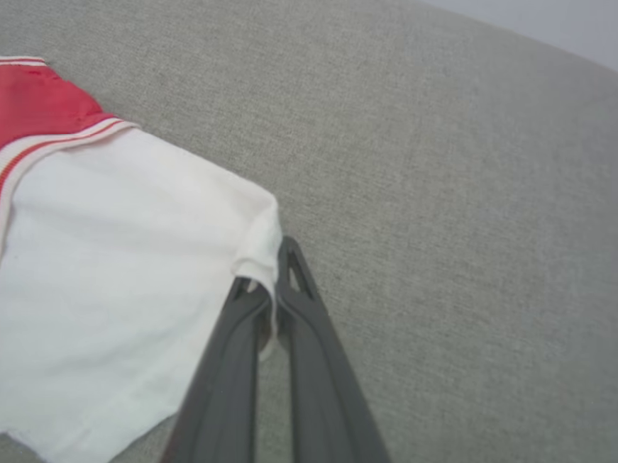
What is the distance between the camera and the garment @ (31,237)?
A. 6.8 centimeters B. 10.0 centimeters C. 14.5 centimeters D. 4.7 centimeters
C
How far off is the garment @ (31,237) from point (614,39)?
A. 127.8 centimeters B. 269.6 centimeters C. 60.6 centimeters D. 568.9 centimeters
C
Roughly how far is point (550,383) from point (40,420) in the actual scene?
A. 23.3 centimeters B. 13.6 centimeters
A
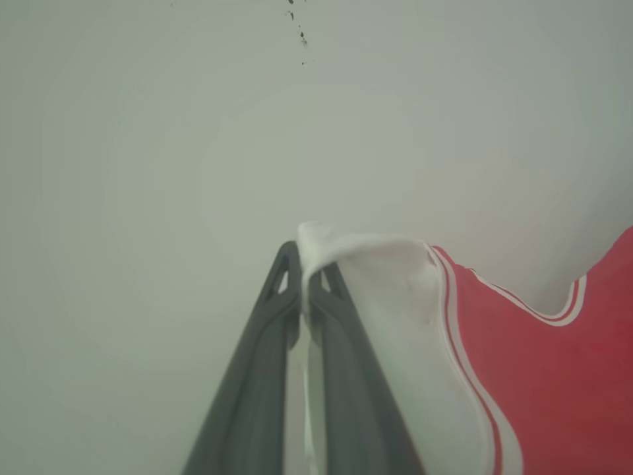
What is the distance between the camera and point (52,181)?
A. 71.9 centimeters B. 41.0 centimeters C. 13.3 centimeters D. 23.4 centimeters
D
How far off is point (281,105) from point (97,92)?
A. 23.5 centimeters B. 13.6 centimeters
B
Roughly how far is point (518,35) from point (215,18) in the actual scene?
A. 26.4 centimeters B. 8.8 centimeters C. 5.1 centimeters D. 15.3 centimeters
A
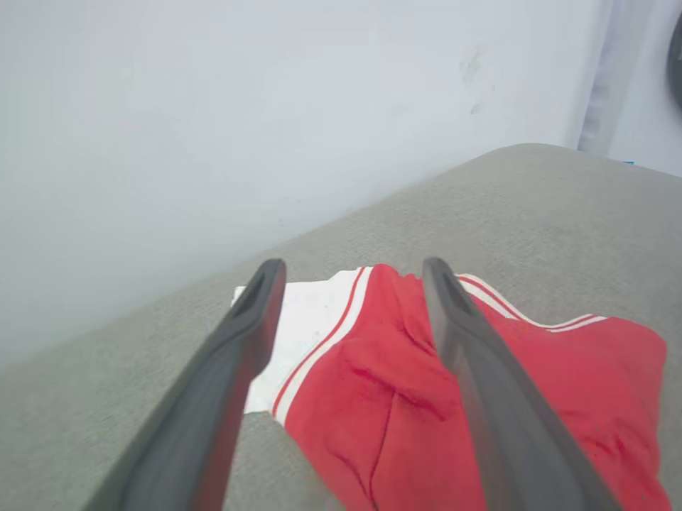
What is the distance between the camera and the garment @ (376,404)?
A. 3.0 centimeters B. 11.3 centimeters C. 5.8 centimeters D. 22.0 centimeters
D
How far off is point (567,255) from the garment @ (376,404)?
A. 11.9 centimeters B. 24.9 centimeters C. 5.7 centimeters
B
Roughly how far is point (365,404) from point (197,392) in the actual scene?
A. 17.5 centimeters B. 37.1 centimeters
A
